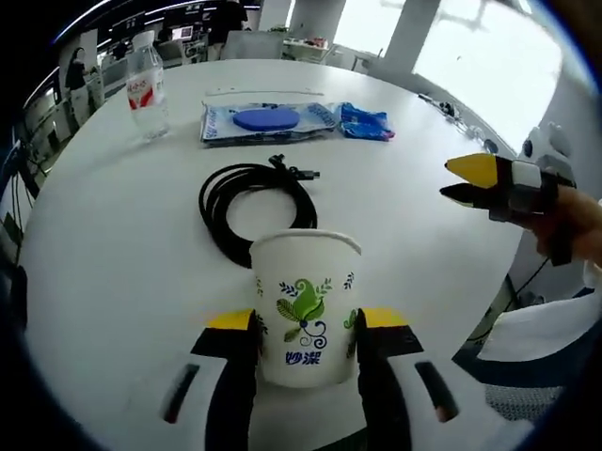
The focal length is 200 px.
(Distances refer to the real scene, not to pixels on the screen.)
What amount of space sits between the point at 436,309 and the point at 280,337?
0.17 meters

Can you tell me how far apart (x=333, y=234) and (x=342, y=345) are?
0.187ft

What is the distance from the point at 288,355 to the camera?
0.256 feet

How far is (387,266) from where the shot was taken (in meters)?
0.18

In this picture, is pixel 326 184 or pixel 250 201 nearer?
pixel 250 201

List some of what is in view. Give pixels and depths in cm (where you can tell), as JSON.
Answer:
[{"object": "paper cup", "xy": [305, 303], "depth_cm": 8.5}, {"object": "crumpled blue wrapper", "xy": [367, 122], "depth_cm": 34.7}, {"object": "water bottle", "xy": [147, 86]}, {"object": "blue disc", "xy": [267, 119], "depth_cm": 26.8}, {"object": "coiled black cable", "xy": [253, 202]}, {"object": "round white desk", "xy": [113, 244]}]

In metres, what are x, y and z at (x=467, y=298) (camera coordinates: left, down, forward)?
(-0.202, 0.094, 0.174)

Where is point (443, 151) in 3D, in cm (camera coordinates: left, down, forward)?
(-37.9, -19.9, 42.9)

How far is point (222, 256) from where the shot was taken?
0.499 ft

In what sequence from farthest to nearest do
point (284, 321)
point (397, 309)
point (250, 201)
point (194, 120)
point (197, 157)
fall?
point (194, 120), point (197, 157), point (250, 201), point (397, 309), point (284, 321)

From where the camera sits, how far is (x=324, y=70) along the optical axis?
70.0 cm

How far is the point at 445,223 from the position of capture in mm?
242

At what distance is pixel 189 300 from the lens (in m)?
0.12

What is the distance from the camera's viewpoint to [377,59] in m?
1.99

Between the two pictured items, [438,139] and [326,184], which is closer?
[326,184]

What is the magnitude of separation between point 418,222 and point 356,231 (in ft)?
0.32

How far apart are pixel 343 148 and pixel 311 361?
0.916 ft

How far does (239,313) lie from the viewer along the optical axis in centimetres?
9.9
